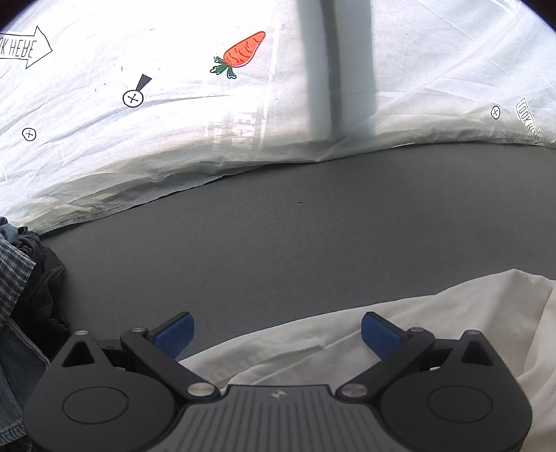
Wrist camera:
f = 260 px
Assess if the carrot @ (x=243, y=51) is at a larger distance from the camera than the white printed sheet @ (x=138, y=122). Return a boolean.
False
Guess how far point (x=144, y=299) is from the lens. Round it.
23 centimetres
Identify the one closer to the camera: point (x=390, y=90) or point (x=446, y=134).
Point (x=390, y=90)
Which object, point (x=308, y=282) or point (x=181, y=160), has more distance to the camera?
Point (x=181, y=160)
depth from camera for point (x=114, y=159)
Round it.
31 centimetres
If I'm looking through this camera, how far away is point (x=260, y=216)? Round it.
27 centimetres
